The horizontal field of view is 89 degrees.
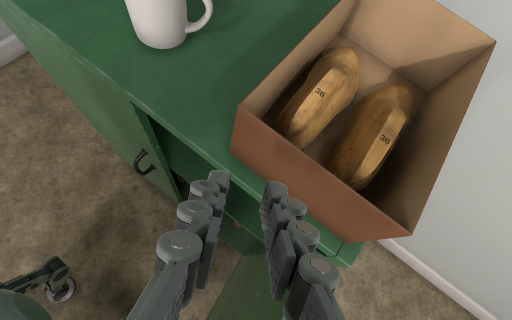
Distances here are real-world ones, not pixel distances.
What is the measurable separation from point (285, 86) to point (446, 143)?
204 millimetres

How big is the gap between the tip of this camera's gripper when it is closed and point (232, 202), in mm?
607

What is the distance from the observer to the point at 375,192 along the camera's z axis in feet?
1.145

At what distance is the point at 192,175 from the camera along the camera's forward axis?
75.1 centimetres

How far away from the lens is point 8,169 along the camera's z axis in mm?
1114

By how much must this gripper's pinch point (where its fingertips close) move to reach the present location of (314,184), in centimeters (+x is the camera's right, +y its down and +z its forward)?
(6.5, -0.2, 11.4)

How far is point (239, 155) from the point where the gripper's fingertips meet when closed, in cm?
18.3

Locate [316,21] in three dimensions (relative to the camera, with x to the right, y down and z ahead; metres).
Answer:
(0.108, -0.246, 0.463)

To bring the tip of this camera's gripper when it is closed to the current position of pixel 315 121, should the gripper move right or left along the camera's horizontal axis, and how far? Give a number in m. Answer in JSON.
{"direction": "right", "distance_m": 0.078}

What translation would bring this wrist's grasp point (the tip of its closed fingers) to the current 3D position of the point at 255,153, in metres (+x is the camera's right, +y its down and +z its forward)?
(0.005, -0.034, 0.146)

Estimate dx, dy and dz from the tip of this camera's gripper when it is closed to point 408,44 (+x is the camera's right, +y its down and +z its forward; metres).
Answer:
(0.245, -0.207, 0.260)

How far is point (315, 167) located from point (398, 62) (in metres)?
0.323

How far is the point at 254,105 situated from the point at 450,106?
248mm

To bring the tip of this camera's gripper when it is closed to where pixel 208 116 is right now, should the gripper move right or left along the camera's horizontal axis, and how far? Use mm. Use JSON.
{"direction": "left", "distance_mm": 60}

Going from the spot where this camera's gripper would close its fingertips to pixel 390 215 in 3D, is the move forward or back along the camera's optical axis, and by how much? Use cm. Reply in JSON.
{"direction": "forward", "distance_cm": 12.5}

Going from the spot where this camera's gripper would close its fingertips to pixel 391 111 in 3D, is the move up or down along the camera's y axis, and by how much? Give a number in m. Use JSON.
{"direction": "up", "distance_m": 0.083}

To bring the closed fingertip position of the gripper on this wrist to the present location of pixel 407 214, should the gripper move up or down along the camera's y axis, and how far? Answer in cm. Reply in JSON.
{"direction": "down", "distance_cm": 2.5}

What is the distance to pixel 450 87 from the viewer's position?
1.206 ft

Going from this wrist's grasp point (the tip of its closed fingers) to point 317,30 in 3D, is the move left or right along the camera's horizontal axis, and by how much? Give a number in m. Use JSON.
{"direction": "right", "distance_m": 0.078}

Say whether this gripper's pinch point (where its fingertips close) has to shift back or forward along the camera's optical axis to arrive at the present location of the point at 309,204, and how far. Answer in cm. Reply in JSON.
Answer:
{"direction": "forward", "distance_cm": 15.9}
